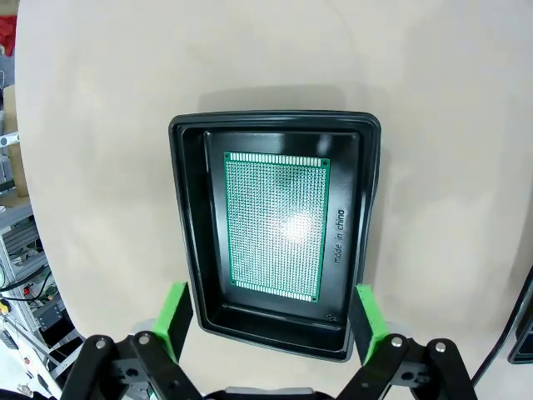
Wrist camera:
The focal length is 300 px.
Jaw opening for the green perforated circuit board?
Maybe 3.1 in.
